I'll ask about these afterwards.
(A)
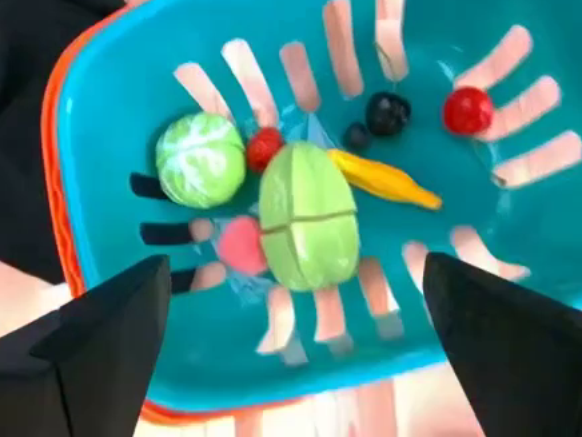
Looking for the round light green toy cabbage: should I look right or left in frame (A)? Left.
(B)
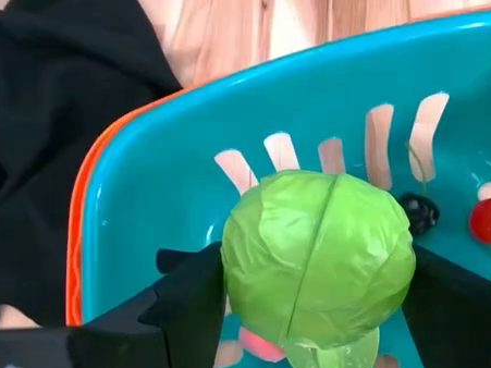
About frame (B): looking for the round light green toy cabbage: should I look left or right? Right.
